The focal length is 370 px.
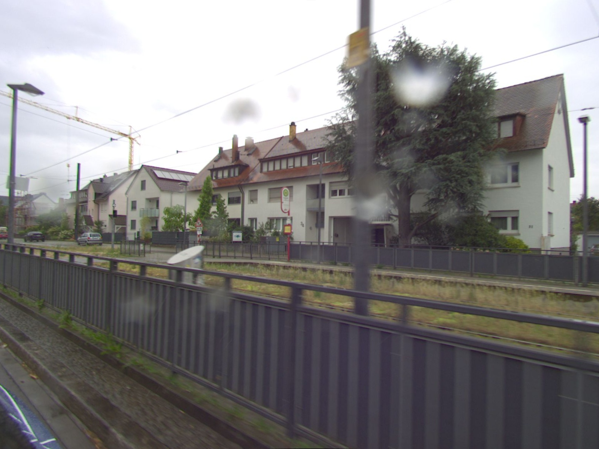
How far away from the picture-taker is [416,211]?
25615 mm

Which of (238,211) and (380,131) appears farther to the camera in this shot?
(238,211)

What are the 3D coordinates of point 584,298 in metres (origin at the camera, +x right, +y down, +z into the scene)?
(6.30, 1.59, 8.03)

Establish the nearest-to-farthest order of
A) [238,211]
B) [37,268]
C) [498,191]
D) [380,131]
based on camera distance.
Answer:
[380,131] < [37,268] < [498,191] < [238,211]

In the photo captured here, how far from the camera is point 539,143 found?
66.3ft

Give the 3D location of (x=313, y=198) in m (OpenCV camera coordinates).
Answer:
(1.23, -2.29, 33.35)

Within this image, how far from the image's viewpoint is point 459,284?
9934 mm

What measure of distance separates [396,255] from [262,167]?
84.5 feet

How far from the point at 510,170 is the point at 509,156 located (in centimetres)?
75

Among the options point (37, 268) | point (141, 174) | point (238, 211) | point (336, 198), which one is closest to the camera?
point (37, 268)

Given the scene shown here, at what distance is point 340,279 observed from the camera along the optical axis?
1238 cm

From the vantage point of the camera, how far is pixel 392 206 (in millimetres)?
23623

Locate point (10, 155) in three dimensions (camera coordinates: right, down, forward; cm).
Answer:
(-654, -153, 872)

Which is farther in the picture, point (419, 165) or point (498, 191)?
point (498, 191)

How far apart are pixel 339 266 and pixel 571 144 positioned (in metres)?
23.5

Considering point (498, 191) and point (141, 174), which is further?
point (141, 174)

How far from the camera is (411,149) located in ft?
64.1

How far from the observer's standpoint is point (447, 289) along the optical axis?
1016cm

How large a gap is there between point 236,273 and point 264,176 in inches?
897

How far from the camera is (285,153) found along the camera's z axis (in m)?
38.3

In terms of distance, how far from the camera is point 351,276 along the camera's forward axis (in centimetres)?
1226

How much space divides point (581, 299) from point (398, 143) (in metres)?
12.3

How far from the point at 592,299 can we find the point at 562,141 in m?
22.1
